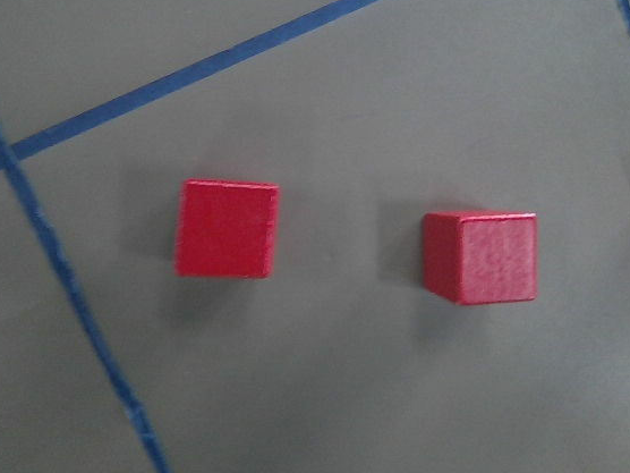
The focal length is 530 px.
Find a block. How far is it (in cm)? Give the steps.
Position in the image: (480, 252)
Opposite edges: (424, 258), (535, 258)
Span in the image = 535 − 424 = 111 px
True span ≈ 5.9 cm
Distance = focal length × true span ÷ span in the image = 530 × 5.9 ÷ 111 = 28.2 cm
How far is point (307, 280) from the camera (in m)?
0.298
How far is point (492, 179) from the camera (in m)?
0.311
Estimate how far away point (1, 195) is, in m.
0.276
